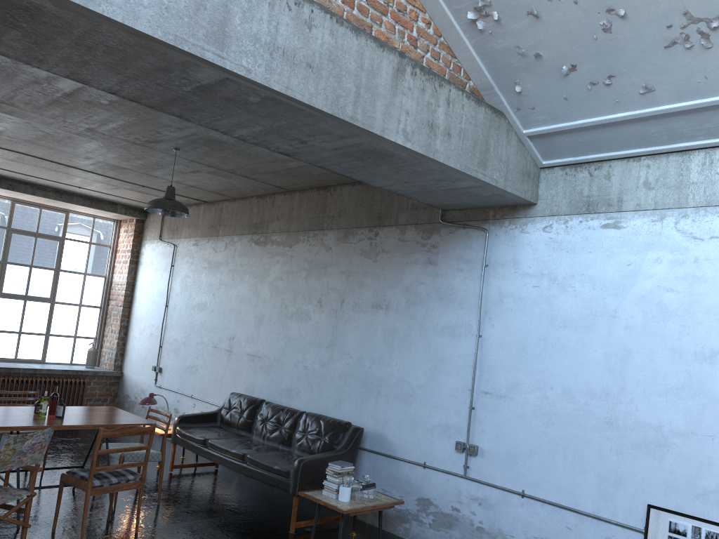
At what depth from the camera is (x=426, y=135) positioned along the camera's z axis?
4731mm

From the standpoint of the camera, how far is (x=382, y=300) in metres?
7.11

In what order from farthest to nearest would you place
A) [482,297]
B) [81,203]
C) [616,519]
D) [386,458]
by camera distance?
[81,203] > [386,458] > [482,297] > [616,519]

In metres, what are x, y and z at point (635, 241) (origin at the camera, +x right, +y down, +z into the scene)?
(2.29, -0.24, 5.16)

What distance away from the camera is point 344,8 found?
4.27 meters

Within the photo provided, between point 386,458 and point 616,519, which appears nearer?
point 616,519

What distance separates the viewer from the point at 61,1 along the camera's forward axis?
9.62ft

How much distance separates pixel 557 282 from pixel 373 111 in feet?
8.01

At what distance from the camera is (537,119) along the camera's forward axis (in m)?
5.40

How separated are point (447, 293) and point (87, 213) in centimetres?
823

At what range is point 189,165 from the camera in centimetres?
793

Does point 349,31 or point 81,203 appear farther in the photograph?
point 81,203

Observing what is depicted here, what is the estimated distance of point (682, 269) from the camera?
4.87 metres

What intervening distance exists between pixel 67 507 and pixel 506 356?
4.55m

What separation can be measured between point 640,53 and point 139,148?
5.44 m

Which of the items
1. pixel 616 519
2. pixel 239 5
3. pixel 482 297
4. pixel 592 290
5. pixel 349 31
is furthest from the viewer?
pixel 482 297

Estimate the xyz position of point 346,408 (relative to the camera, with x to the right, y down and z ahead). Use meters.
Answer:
(-0.15, 1.62, 7.26)

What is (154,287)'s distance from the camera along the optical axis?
36.6 ft

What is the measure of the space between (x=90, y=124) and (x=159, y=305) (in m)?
4.89

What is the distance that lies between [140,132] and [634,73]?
15.9 feet

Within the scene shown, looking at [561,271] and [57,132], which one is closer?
[561,271]

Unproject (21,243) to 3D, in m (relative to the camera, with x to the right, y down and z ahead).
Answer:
(-6.03, -0.46, 11.11)

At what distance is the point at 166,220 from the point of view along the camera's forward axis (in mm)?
11208
